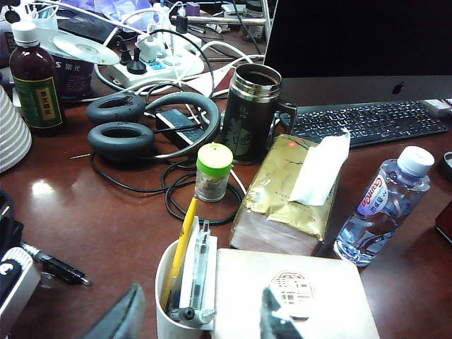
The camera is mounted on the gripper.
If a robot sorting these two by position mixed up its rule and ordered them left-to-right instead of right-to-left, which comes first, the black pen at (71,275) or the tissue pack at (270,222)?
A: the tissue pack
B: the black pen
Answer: B
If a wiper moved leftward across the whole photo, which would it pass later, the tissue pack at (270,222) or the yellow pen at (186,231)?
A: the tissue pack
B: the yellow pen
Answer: B
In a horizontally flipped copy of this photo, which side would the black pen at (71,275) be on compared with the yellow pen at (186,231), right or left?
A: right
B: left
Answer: A
